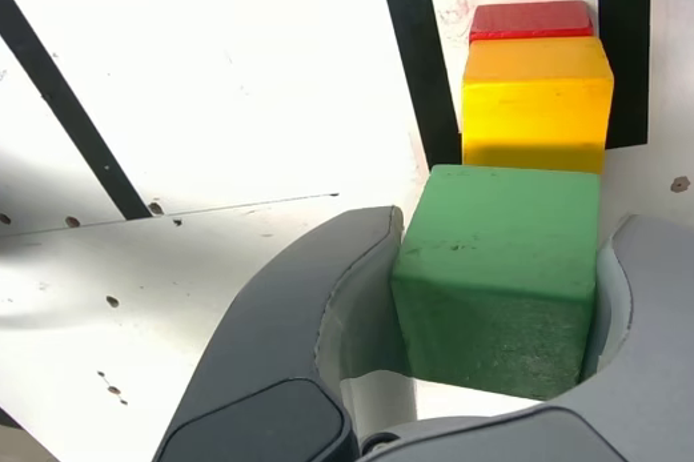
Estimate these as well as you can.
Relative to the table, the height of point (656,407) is 7.1 inches.
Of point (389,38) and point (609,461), point (609,461) is higher.
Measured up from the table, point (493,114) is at 3.1 inches.
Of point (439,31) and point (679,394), point (679,394) is higher.
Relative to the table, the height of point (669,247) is 5.7 inches.
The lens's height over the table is 8.8 inches.
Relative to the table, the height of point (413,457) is 7.5 inches.
